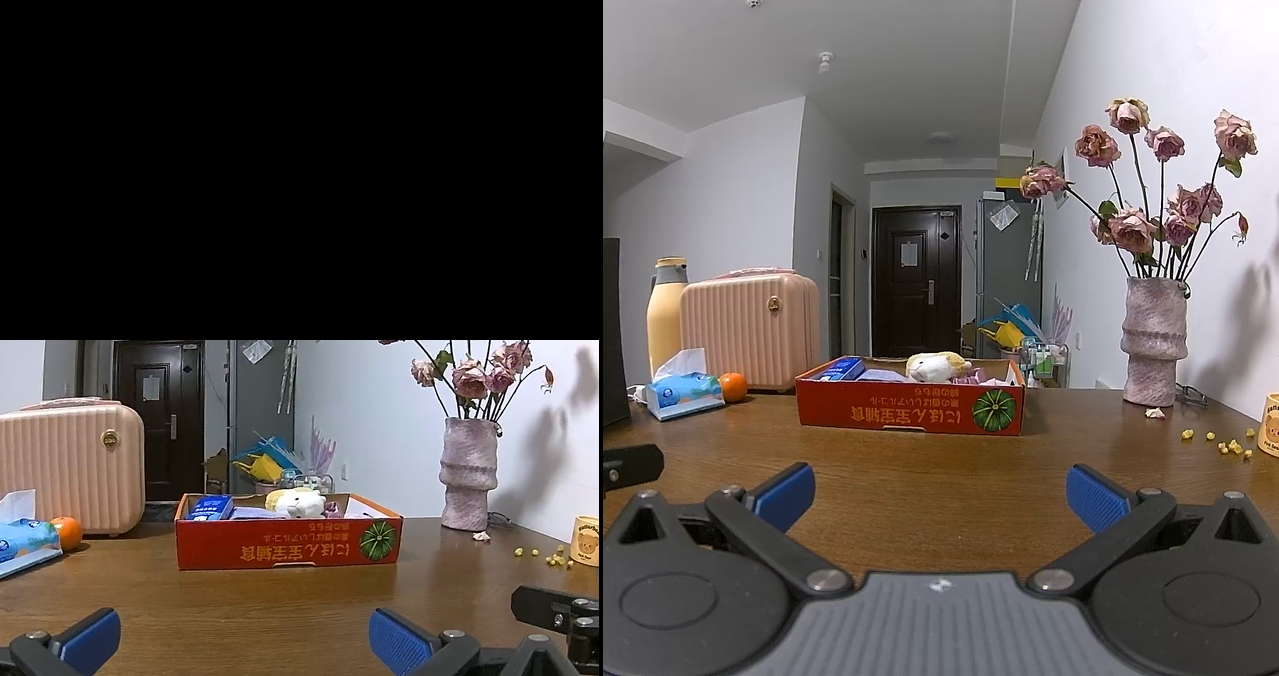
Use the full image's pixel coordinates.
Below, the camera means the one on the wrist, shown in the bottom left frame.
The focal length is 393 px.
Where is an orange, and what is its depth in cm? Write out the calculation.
Location: (68, 532)
Opposite edges: (62, 516), (76, 550)
Size in pixels = √((76 − 62)² + (550 − 516)²) = 37 px
Physical size ≈ 5.8 cm
Depth = focal length × physical size ÷ size in pixels = 393 × 5.8 ÷ 37 = 61.6 cm
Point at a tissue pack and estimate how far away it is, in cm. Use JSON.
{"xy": [11, 543], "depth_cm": 47.2}
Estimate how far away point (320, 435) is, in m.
2.576
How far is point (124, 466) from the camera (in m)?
0.649
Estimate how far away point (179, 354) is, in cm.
463.1
